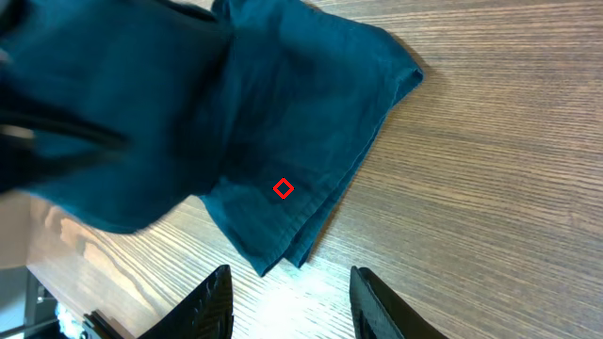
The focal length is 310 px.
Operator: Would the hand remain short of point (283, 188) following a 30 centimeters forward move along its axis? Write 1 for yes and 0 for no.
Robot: 0
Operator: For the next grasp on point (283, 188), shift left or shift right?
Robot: left
